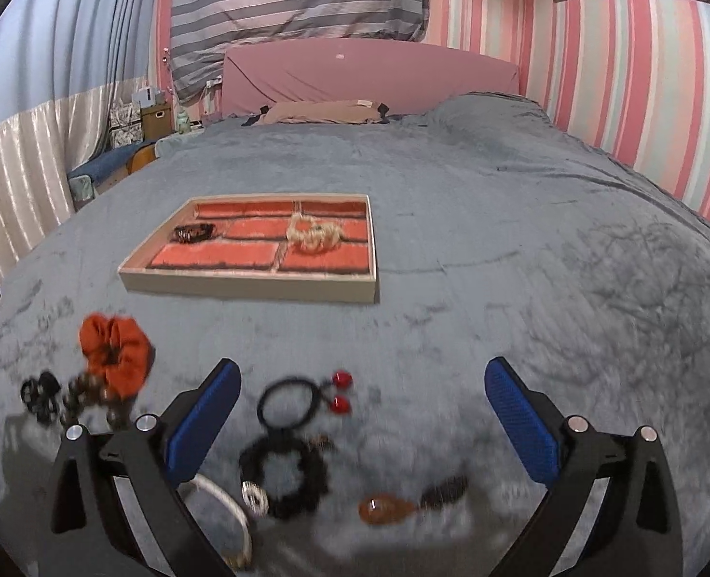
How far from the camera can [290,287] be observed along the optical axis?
30.6 cm

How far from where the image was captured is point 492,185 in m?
0.649

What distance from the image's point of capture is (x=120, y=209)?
538 mm

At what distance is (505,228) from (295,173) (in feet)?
1.606

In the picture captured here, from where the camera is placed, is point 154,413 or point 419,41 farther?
point 419,41

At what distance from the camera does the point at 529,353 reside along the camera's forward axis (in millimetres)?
262

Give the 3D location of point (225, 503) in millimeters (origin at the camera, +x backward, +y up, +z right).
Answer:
(-145, -143, -85)

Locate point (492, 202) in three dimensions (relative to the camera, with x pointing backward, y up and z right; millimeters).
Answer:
(-569, 182, 292)

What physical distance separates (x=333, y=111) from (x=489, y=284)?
60.34 inches

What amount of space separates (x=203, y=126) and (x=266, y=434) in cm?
217.8

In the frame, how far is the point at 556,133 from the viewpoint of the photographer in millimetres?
1040

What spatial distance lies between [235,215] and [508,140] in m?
0.834

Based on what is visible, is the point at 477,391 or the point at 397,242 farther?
the point at 397,242

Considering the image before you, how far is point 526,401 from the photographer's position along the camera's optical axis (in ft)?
0.255

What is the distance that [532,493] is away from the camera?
0.517ft

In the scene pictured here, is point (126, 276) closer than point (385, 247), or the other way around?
point (126, 276)

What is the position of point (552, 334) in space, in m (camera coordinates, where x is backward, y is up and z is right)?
(-0.279, -0.053, 0.220)

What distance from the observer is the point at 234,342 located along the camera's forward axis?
26.8 centimetres

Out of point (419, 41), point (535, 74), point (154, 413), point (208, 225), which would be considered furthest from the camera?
point (419, 41)

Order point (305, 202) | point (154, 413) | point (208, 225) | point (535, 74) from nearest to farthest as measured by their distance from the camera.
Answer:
point (154, 413) → point (208, 225) → point (305, 202) → point (535, 74)

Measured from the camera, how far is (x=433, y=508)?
0.161 m

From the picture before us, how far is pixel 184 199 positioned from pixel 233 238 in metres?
0.264

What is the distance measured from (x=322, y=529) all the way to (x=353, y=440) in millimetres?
75
